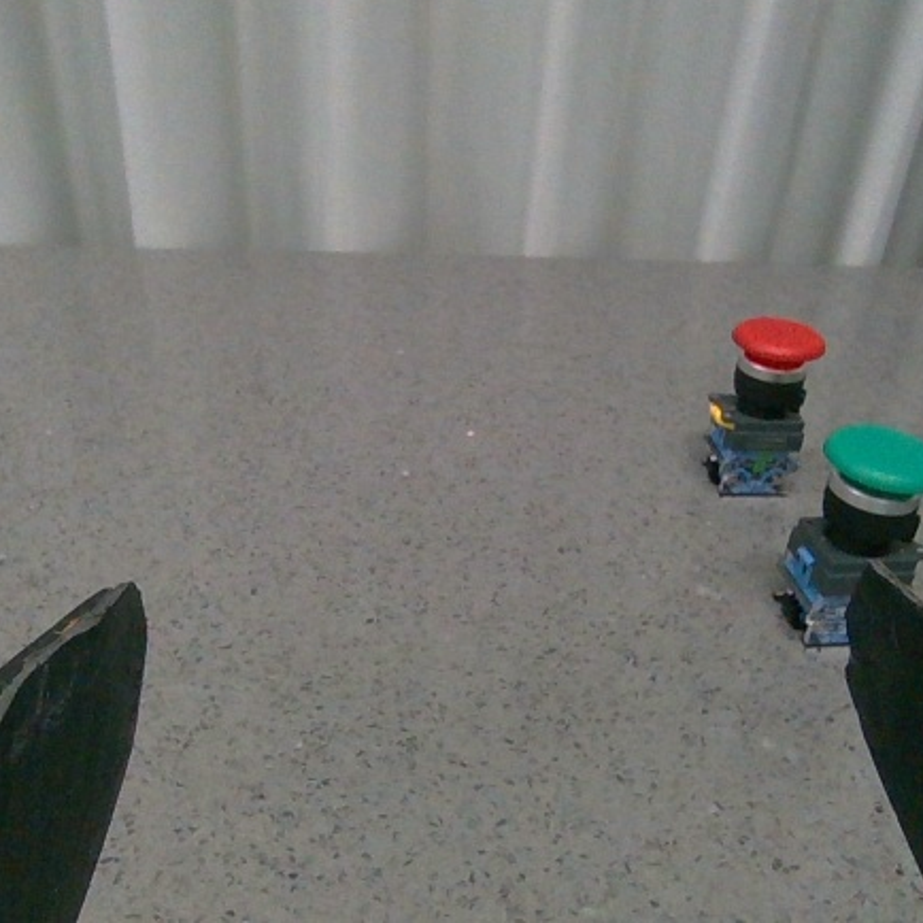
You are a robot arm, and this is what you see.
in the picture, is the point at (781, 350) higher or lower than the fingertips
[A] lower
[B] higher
B
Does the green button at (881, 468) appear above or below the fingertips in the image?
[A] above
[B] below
A
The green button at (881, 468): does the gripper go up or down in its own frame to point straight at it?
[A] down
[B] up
A
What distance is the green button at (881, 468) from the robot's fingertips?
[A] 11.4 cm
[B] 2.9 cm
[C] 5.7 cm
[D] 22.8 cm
D
